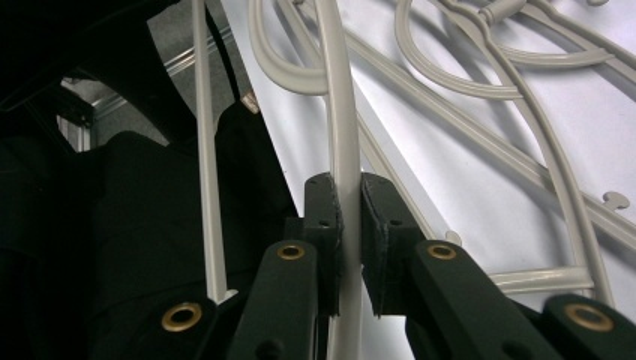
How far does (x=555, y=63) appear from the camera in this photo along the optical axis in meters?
0.197

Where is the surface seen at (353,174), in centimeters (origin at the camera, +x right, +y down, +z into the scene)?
(1.2, -0.2, 10.9)

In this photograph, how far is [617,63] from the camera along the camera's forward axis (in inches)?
7.42

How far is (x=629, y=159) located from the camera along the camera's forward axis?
0.563 ft

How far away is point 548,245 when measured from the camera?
16.7 centimetres

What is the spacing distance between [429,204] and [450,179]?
0.067ft

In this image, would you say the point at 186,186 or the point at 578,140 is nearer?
the point at 578,140

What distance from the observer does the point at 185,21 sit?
4.190ft

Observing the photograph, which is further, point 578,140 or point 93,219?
point 93,219

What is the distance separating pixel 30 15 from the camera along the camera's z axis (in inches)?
12.42

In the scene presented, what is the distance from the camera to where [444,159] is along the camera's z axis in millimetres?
200

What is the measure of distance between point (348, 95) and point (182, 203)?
9.18 inches

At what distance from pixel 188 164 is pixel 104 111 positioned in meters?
1.106

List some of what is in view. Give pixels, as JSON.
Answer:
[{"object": "hanger", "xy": [338, 96]}]

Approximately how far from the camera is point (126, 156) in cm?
33.4

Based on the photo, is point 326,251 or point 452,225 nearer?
point 326,251

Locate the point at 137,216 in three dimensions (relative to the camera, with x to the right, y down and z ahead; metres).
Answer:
(-0.161, 0.033, 0.290)

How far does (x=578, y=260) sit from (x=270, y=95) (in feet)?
0.727
